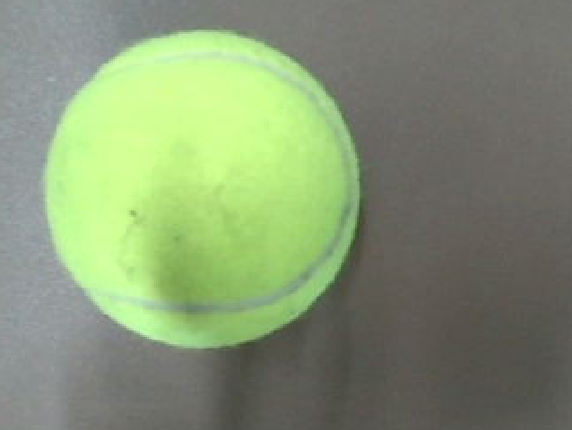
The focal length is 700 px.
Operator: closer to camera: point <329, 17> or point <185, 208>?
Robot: Of point <329, 17> and point <185, 208>, nearest the camera position is point <185, 208>.
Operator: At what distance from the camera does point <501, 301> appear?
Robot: Point <501, 301> lies at roughly 178 millimeters from the camera.
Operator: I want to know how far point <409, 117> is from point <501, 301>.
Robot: Point <409, 117> and point <501, 301> are 53 millimeters apart.
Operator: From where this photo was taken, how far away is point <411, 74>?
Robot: The photo places point <411, 74> at a depth of 175 millimeters.
